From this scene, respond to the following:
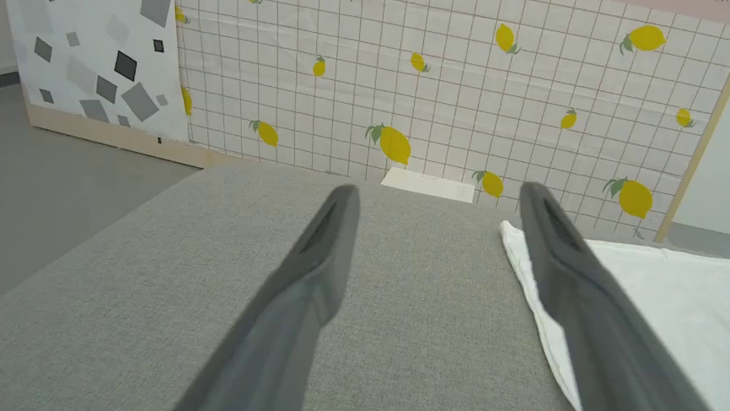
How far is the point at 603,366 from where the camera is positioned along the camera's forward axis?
76 millimetres

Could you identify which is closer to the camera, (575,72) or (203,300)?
(203,300)

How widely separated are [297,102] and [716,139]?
108.2 cm

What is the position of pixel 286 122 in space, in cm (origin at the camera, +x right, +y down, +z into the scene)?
(-20.4, -21.8, 110.8)

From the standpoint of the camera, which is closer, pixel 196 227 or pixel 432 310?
pixel 432 310

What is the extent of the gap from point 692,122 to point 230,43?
1.089 metres

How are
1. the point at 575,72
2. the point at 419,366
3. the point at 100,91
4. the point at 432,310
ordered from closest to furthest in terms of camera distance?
the point at 419,366, the point at 432,310, the point at 575,72, the point at 100,91

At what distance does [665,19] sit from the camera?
723 millimetres

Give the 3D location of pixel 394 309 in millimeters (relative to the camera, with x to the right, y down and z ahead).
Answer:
(24, 83, 346)

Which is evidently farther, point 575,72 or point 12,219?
point 12,219

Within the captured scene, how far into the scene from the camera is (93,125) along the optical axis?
130.3cm

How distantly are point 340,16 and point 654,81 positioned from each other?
701 millimetres

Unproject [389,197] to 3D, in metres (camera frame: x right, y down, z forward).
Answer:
(0.030, -0.011, 0.510)

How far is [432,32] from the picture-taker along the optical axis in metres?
0.878

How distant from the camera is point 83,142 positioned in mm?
1383

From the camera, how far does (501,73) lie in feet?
2.870

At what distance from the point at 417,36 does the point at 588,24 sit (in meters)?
0.363

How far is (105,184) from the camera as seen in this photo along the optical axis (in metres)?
1.194

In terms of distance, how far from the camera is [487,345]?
1.037 feet

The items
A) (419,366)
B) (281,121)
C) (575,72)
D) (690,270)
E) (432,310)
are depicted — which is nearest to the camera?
(419,366)

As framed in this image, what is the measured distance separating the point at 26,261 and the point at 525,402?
3.403 feet

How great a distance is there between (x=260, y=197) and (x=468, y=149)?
63.0cm

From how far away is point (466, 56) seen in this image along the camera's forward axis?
0.882 m
